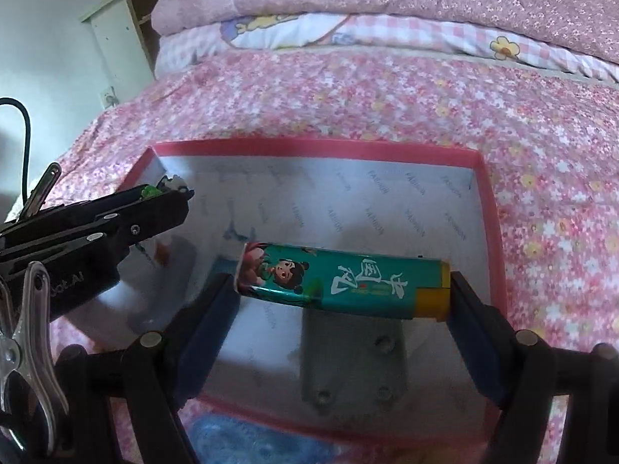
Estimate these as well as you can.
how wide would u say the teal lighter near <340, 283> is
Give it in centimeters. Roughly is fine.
2 centimeters
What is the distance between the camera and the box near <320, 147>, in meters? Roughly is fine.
0.22 meters
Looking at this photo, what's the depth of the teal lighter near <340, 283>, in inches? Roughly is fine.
4 inches
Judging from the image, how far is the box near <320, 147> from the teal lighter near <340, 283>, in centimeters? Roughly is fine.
14 centimeters
